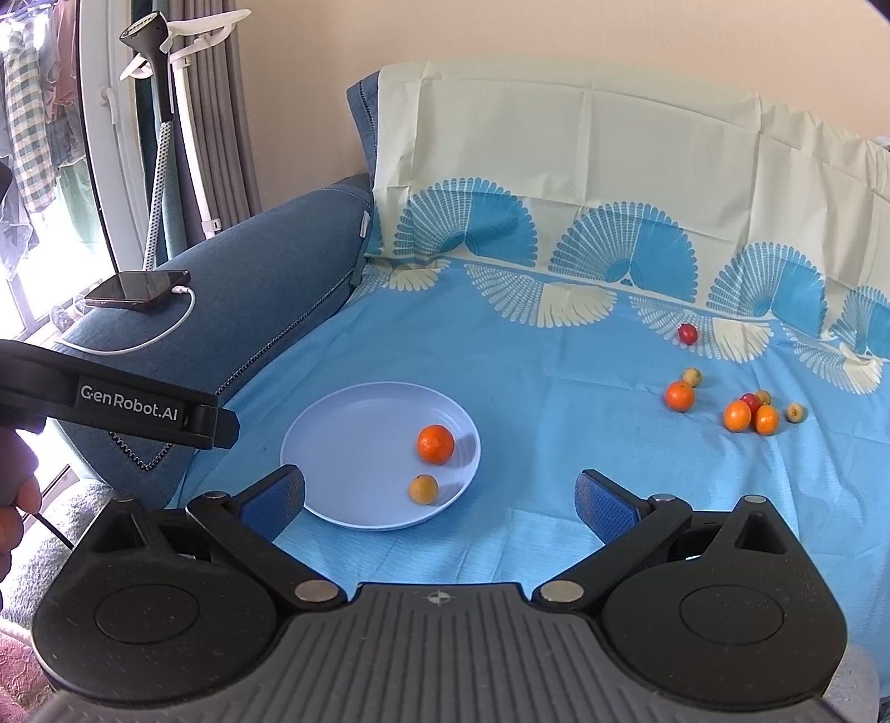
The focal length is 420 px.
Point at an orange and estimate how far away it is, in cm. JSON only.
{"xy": [434, 440], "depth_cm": 39.1}
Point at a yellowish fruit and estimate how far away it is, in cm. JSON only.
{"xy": [424, 488], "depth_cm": 35.5}
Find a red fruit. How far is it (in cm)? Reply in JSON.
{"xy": [687, 332], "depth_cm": 54.6}
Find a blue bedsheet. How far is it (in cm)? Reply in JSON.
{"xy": [557, 400], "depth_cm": 47.6}
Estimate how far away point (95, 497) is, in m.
0.278
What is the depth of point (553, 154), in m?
0.612
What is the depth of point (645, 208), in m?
0.603
